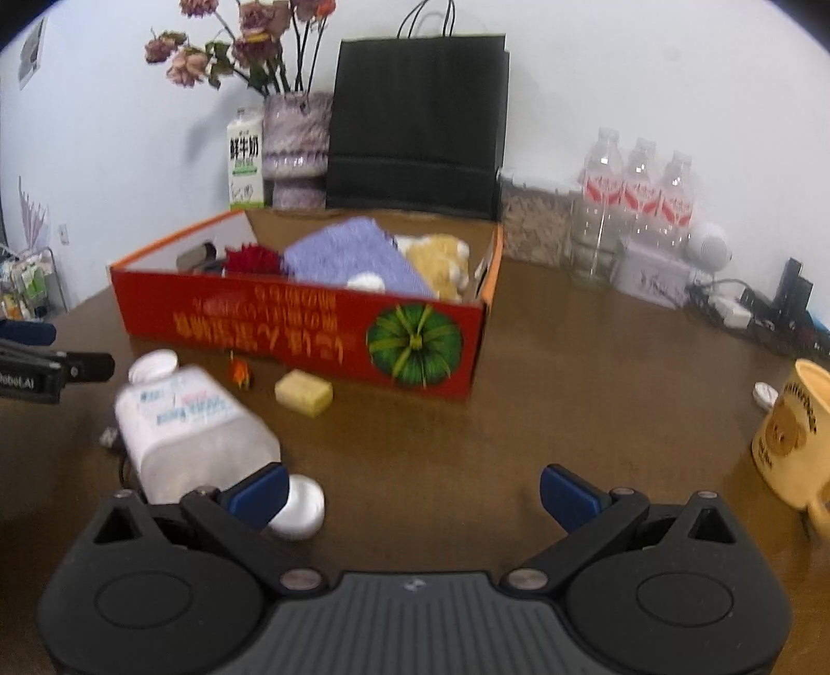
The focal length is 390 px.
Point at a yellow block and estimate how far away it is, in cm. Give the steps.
Pixel: (301, 392)
Opposite edges: (296, 411), (311, 374)
Span in the image = √((311 - 296)² + (411 - 374)²) = 40 px
Physical span ≈ 2.5 cm
Distance = focal length × physical span / span in the image = 390 × 2.5 / 40 = 24.4 cm
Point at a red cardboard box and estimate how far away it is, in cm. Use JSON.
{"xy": [384, 338], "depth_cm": 23.3}
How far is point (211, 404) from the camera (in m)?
0.166
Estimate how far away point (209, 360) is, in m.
0.271
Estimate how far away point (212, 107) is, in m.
0.609
